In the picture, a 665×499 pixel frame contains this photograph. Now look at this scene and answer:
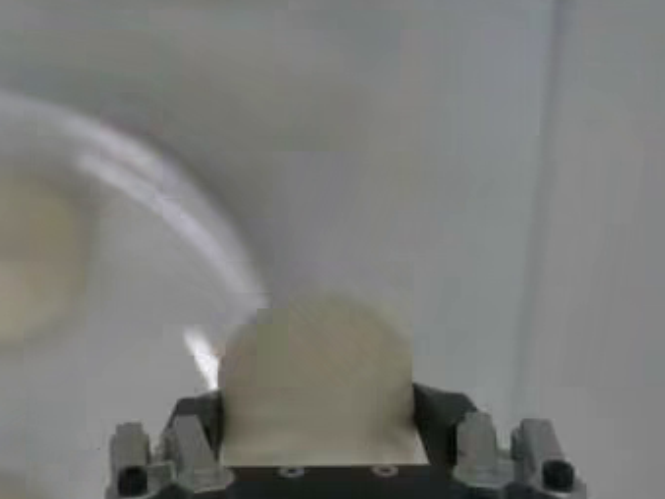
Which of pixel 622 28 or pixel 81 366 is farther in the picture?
pixel 622 28

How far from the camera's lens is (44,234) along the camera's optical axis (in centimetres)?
33.0

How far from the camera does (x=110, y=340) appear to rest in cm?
34.6

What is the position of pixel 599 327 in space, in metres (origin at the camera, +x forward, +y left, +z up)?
(0.419, -0.168, -0.049)

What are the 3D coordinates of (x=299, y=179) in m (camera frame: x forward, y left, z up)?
(0.409, 0.022, 0.044)

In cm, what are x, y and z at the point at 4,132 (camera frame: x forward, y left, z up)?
(30.8, 16.1, 5.7)

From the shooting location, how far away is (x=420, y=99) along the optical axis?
1.488 feet

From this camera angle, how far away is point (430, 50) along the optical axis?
46.0 centimetres

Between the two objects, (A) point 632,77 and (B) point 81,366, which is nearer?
(B) point 81,366

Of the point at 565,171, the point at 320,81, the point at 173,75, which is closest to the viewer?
the point at 173,75

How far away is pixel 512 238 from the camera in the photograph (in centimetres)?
48.4

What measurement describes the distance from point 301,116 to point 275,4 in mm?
72

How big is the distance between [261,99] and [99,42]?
0.329 ft

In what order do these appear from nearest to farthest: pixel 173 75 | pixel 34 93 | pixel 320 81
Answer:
pixel 34 93 < pixel 173 75 < pixel 320 81

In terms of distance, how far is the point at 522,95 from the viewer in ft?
1.624

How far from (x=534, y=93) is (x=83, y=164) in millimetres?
338

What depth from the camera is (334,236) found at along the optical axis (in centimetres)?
41.9

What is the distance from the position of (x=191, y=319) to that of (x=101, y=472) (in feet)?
0.313

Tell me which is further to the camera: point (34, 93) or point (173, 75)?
point (173, 75)

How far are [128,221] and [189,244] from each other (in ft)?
0.114

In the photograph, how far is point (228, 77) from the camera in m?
0.391

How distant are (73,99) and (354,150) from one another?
0.176 meters

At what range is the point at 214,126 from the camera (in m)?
0.385
